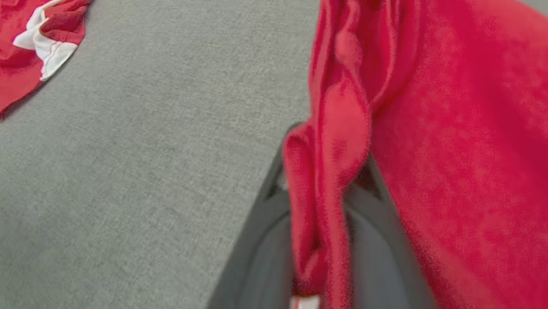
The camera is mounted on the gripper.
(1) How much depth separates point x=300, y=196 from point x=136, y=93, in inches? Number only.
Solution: 7.9
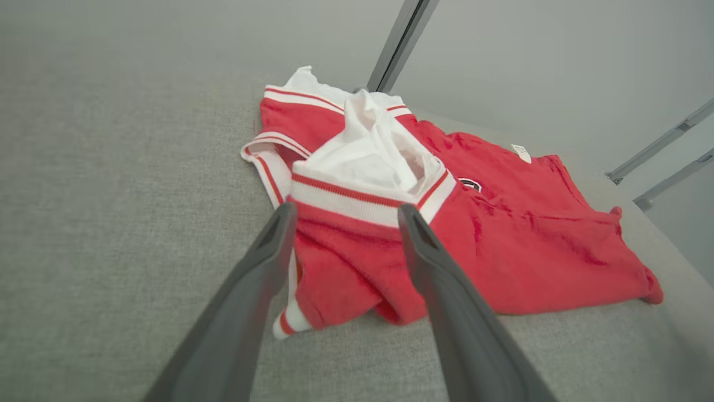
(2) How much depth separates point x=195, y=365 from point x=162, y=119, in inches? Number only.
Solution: 5.7
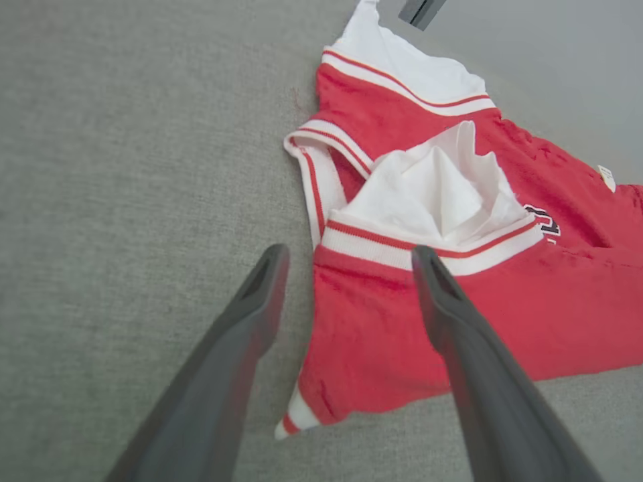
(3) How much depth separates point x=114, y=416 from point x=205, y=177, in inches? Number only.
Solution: 1.6
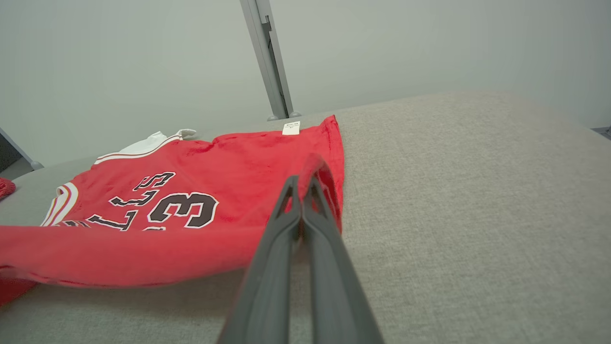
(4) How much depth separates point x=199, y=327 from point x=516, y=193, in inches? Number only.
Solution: 1.5
